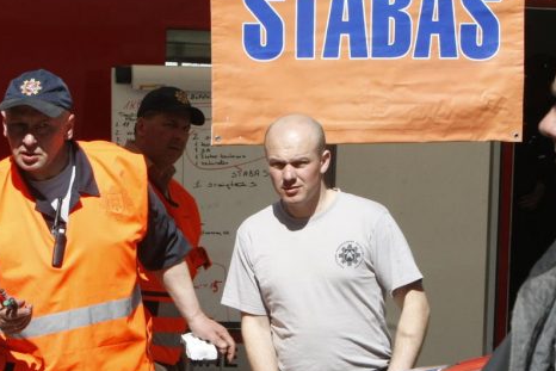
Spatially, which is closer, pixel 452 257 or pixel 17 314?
pixel 17 314

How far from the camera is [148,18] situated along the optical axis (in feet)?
23.9

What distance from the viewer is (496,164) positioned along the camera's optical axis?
7.74m

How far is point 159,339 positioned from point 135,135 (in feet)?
2.95

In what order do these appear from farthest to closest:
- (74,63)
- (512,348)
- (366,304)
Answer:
(74,63)
(366,304)
(512,348)

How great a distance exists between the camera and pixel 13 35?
721 cm

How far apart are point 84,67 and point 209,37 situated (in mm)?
688

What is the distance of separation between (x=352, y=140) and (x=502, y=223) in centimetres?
205

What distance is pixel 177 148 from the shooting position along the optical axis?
20.0 ft

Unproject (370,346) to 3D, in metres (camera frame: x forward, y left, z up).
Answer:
(5.18, -0.34, -0.59)

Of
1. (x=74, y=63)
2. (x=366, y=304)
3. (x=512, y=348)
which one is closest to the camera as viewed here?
(x=512, y=348)

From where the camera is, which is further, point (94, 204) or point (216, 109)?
point (216, 109)

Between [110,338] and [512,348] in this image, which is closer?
[512,348]

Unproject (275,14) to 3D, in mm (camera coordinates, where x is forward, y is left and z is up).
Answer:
(5804, 13, 696)

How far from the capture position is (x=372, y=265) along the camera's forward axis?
5.18 m

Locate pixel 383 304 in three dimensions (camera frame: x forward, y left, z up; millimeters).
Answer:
(5296, -395, -446)

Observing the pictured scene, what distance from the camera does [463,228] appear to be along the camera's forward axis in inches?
303

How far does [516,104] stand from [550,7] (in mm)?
1837

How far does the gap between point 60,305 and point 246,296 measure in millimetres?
860

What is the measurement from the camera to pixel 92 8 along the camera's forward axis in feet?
23.8

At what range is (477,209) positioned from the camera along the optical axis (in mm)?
7724

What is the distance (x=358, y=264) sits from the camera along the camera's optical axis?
16.9ft

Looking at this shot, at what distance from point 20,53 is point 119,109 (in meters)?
0.58
